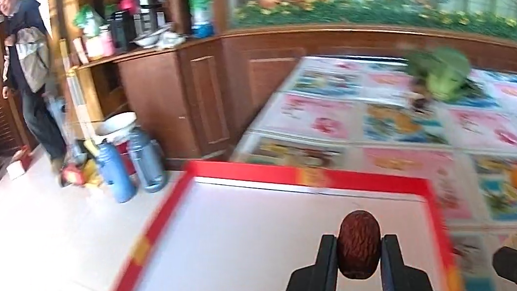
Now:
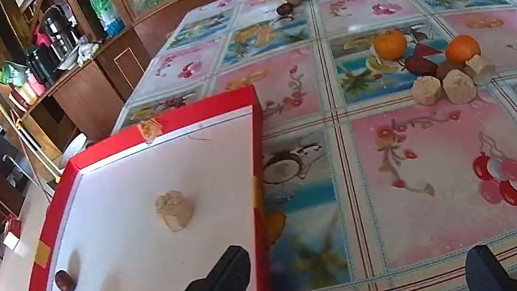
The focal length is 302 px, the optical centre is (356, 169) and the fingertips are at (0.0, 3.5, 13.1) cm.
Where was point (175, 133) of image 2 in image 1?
[338, 191]
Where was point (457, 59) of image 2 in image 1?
out of view
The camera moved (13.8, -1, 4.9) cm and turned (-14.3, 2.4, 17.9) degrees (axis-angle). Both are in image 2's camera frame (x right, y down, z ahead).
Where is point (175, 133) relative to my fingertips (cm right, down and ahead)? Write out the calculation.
In image 1: (338, 191)
Lens distortion: too large to triangulate
Estimated depth ≈ 25.2 cm
Right of the camera ≈ -17.5 cm
Down from the camera ≈ -3.5 cm
Offset = (right, down, depth) - fingertips = (-17.5, -3.5, 25.2) - (0.0, 3.5, 13.1) = (-17.5, -7.0, 12.1) cm
Would the fingertips close on that exact spot? no
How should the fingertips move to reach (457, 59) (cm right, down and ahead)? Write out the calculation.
In image 1: out of view, so can't triangulate
Estimated depth ≈ 23.3 cm
Right of the camera ≈ 8.5 cm
Down from the camera ≈ -9.3 cm
Offset = (right, down, depth) - fingertips = (8.5, -9.3, 23.3) - (0.0, 3.5, 13.1) = (8.5, -12.8, 10.2) cm
Would the fingertips close on that exact spot? no
